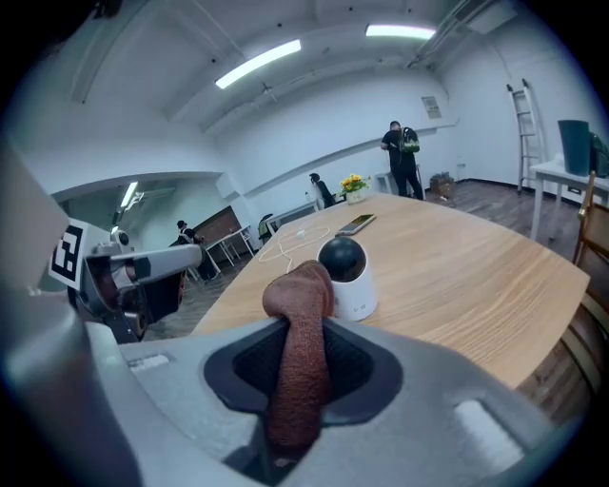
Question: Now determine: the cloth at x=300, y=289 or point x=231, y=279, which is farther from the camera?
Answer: point x=231, y=279

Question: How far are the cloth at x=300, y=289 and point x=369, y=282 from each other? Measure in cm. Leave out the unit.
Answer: 12.0

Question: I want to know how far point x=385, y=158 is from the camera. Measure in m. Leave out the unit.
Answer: 2.558

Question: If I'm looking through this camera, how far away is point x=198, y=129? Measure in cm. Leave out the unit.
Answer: 206.1

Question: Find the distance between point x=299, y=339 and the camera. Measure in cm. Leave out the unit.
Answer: 7.6

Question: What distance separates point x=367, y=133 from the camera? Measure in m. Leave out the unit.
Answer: 2.351

